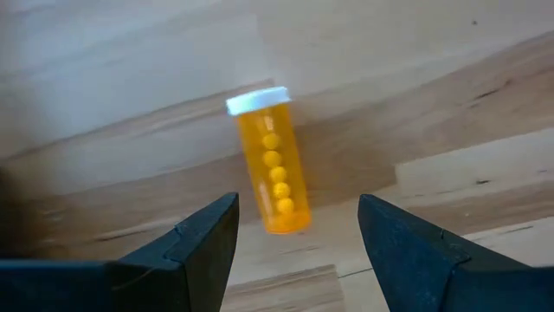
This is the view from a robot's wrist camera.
> Sideways distance, fingertips to the orange bottle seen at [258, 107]?
1.9 cm to the left, roughly.
> How much further along its pointing direction must the tool tip go to reach the level of the orange bottle?
2.2 cm more.
> Which way in the onboard image, up or down, gets the tool pointing at the orange bottle?
Up, toward the orange bottle.
